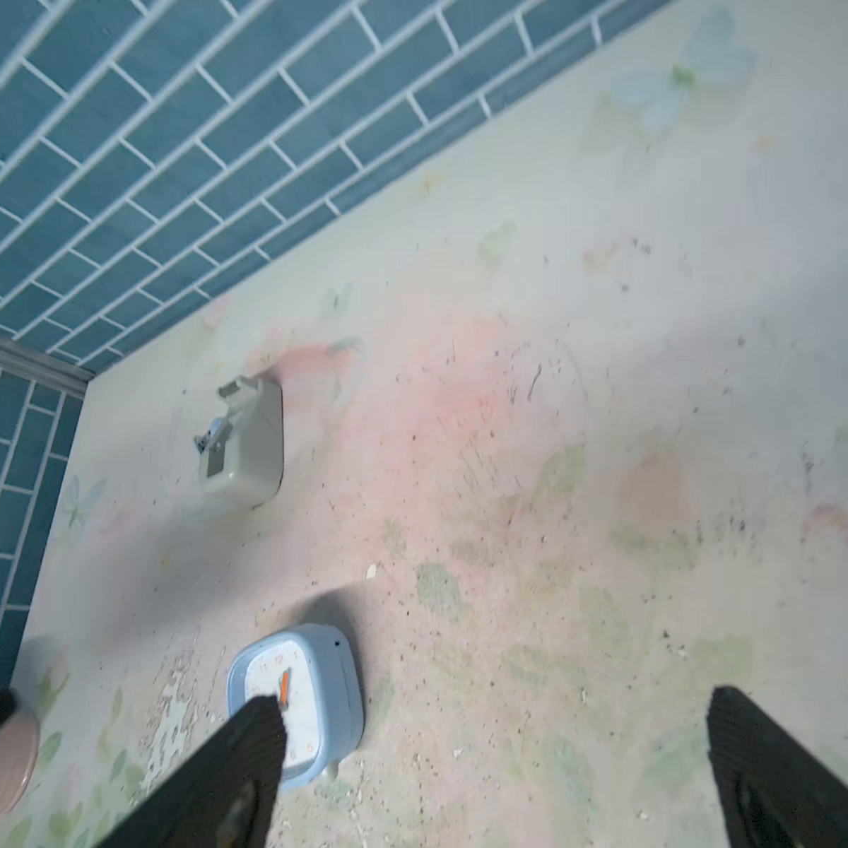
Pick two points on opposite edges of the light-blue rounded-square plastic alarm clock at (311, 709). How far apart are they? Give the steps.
True span ≈ 9.5 cm
Opposite edges: (262, 639), (344, 756)
Span in pixels = √((344 − 262)² + (756 − 639)²) = 143 px
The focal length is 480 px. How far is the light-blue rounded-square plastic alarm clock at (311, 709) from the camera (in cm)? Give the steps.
Depth = focal length × true span / span in pixels = 480 × 9.5 / 143 = 31.9 cm
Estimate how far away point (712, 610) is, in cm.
26.4
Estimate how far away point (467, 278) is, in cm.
43.6
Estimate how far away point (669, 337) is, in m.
0.33
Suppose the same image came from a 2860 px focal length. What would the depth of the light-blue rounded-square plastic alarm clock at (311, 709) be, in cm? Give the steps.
Depth = focal length × true span / span in pixels = 2860 × 9.5 / 143 = 190.0 cm
